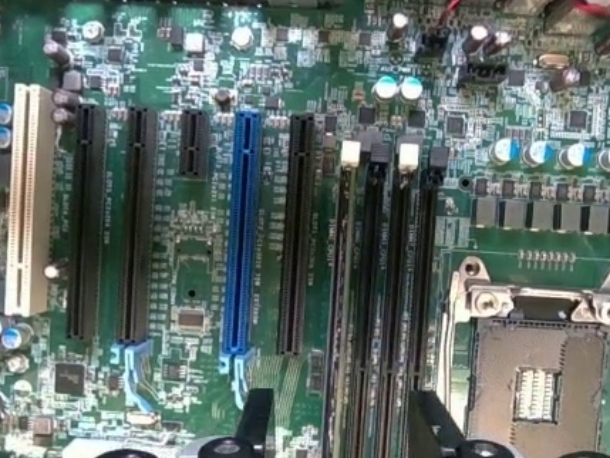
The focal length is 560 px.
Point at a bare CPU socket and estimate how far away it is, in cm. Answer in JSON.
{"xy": [541, 383], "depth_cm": 21.3}
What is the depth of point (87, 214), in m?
0.215
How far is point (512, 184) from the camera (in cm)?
21.1
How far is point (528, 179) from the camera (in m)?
0.212
